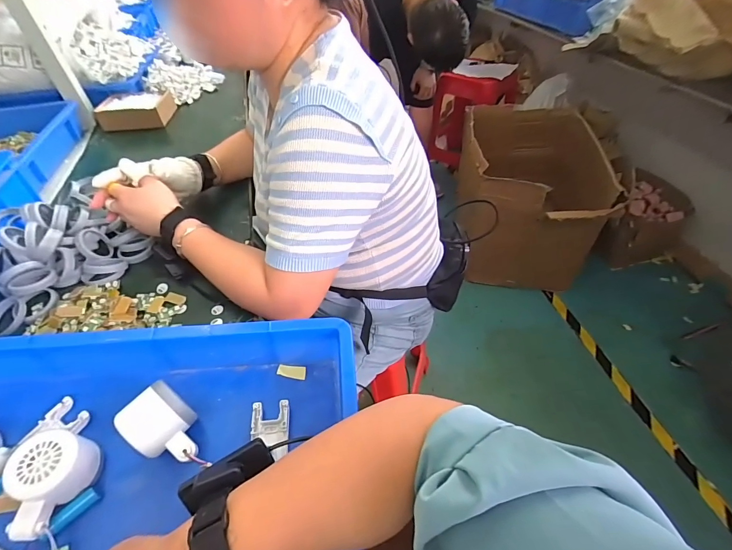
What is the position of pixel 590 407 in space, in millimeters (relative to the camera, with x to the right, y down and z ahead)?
(770, 456, 1237)

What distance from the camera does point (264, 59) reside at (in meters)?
0.460

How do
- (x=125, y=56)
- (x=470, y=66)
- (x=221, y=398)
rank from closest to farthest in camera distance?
(x=221, y=398), (x=125, y=56), (x=470, y=66)

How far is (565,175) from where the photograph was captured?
1.284 m

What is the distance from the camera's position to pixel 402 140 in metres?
0.476

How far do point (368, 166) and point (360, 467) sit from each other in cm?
32.6

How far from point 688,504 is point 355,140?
4.413ft

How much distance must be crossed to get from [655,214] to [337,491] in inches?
63.32

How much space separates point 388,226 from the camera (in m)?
0.549

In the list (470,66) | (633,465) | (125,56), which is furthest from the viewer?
(470,66)

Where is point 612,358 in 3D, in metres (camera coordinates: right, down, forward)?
(0.928, 0.314, 1.360)

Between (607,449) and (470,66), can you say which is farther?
(470,66)

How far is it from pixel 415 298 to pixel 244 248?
318 mm

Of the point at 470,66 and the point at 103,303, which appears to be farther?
the point at 470,66

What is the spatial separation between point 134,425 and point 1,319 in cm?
36.5

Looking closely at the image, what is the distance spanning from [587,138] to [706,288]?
0.760 metres

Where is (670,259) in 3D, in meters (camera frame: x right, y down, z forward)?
(1.205, -0.063, 1.428)

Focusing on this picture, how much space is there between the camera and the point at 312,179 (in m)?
0.424

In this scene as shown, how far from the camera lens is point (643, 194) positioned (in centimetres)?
136.6

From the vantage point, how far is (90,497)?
0.344m

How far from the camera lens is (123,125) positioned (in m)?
0.930

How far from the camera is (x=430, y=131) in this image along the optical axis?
69.79 inches

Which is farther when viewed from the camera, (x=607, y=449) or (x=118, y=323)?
(x=607, y=449)
